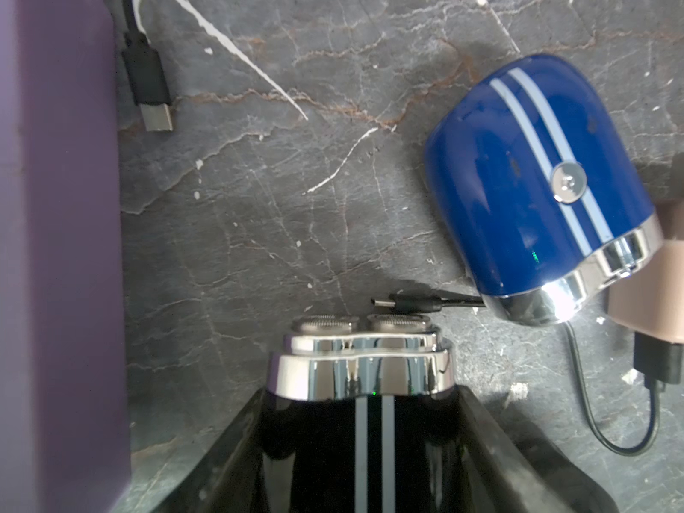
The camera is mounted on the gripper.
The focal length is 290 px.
Relative to the surface at 46,174, the surface at 437,227 is further back by three centimetres.
Looking at the surface at 400,426 and the surface at 248,83, what sits nearer the lens is the surface at 400,426.
Checking the surface at 671,143 against the surface at 60,450, the one with less depth is the surface at 60,450.
The distance between the lens and the surface at 73,249 is eight centimetres.
